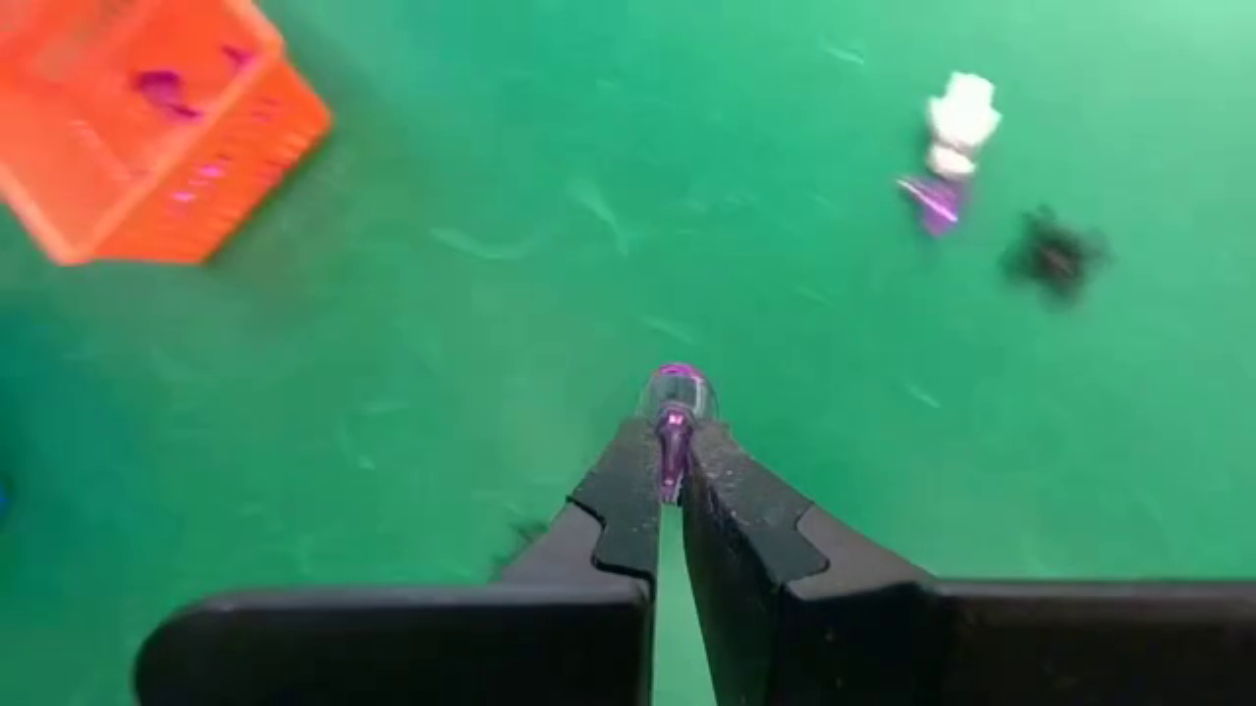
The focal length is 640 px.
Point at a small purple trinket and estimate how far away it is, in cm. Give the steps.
Position in the image: (939, 195)
Endpoints: (925, 177), (955, 226)
Apparent size = sqrt((955 - 925)^2 + (226 - 177)^2) = 57 px
Real size ≈ 2.1 cm
Distance from the camera = focal length * real size / apparent size = 640 * 2.1 / 57 = 23.6 cm
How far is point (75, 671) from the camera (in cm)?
26.2
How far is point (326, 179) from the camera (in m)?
0.277
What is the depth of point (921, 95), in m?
0.235
